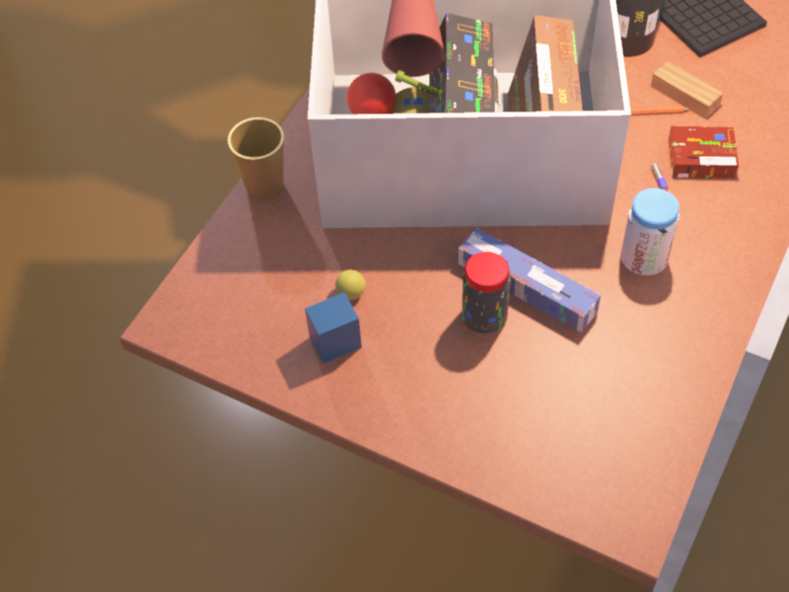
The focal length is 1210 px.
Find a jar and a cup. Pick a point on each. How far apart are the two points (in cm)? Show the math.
Jar: at (650, 231), depth ≈ 154.2 cm
Cup: at (412, 47), depth ≈ 168.3 cm
Difference across the image ≈ 40.0 cm
Depth difference = 168.3 − 154.2 = 14.1 cm
Total distance = √(difference across the image² + depth difference²) = √(40.0² + 14.1²) = 42.4 cm
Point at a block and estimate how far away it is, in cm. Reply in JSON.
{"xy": [333, 328], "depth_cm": 150.8}
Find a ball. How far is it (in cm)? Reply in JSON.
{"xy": [350, 284], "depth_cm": 158.4}
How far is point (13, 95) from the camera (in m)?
2.812
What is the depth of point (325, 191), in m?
1.622
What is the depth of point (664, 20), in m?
1.888
